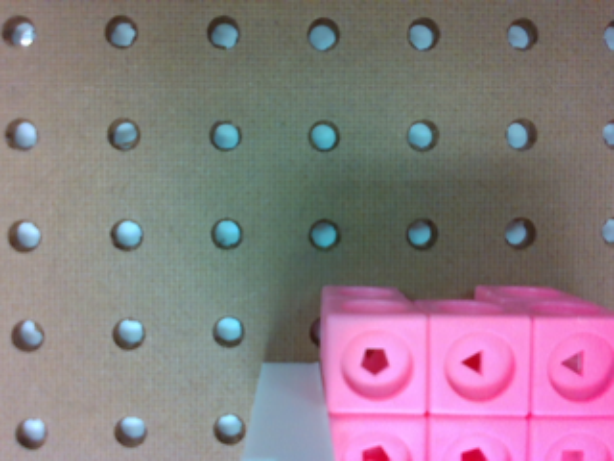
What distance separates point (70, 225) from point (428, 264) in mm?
90

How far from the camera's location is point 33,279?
5.76 inches

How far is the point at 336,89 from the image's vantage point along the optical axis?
0.147 metres

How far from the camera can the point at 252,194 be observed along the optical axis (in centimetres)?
14.7

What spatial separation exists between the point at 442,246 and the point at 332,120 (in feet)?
0.139

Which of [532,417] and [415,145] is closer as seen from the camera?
[532,417]

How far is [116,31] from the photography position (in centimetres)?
14.7

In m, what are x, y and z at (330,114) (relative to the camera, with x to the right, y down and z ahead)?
(0.006, -0.029, 0.147)

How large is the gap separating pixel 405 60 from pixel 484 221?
45mm

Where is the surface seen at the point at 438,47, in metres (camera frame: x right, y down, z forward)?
(0.032, -0.045, 0.148)

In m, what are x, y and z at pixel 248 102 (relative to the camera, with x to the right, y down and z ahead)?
(-0.015, -0.031, 0.146)

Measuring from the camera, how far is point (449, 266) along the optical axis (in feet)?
0.492

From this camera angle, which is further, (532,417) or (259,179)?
(259,179)

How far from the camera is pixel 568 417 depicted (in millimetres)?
115

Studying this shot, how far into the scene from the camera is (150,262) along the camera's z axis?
14.7 centimetres

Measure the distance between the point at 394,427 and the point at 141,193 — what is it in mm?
81

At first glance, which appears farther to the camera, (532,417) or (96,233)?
(96,233)

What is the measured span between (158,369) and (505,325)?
8.5 centimetres

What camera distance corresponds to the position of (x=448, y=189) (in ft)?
0.489

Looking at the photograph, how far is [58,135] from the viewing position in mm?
145

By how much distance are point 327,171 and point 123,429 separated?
82 mm
